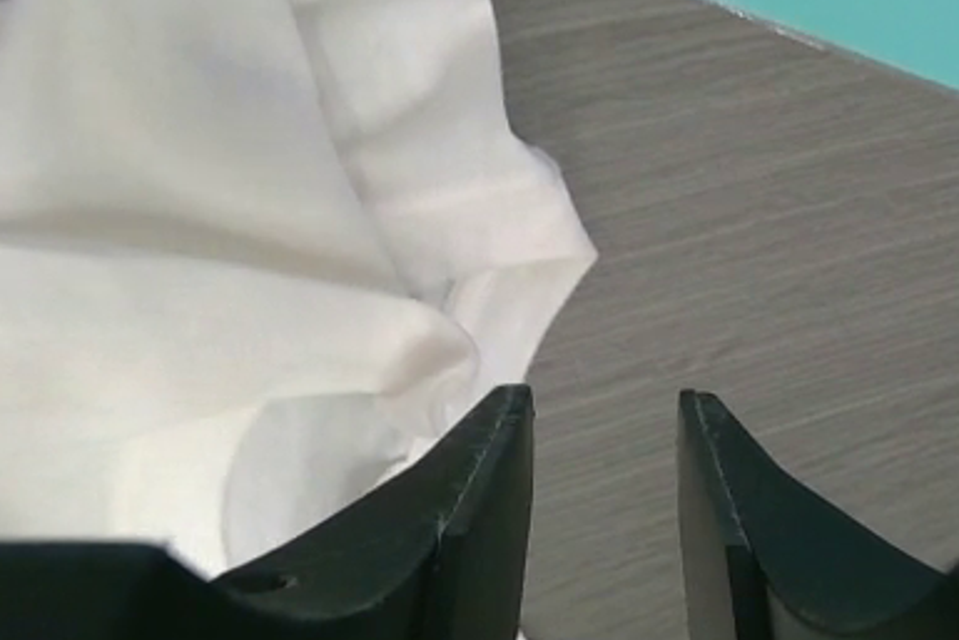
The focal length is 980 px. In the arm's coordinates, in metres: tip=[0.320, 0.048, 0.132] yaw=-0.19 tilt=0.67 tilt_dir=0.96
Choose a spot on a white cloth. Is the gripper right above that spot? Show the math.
White cloth: pixel (193, 225)
Spot straight below the gripper: (473, 255)
Gap right in the image: about -0.067 m
Gap up in the image: about 0.013 m
Image right, in the arm's axes = (cos(yaw), sin(yaw)) = (cos(-0.19), sin(-0.19)) = (0.982, -0.189)
Image up, in the arm's axes = (-sin(yaw), cos(yaw)) = (0.189, 0.982)
Move = gap right * image right + gap up * image up = -0.067 * (0.982, -0.189) + 0.013 * (0.189, 0.982) = (-0.063, 0.025) m
New position = tip + move = (0.320, 0.048) + (-0.063, 0.025) = (0.257, 0.073) m
Distance to move = sqrt((-0.063)^2 + 0.025^2) = 0.068 m
Lined up (within 0.02 m)? 0.068 >= 0.02, so no
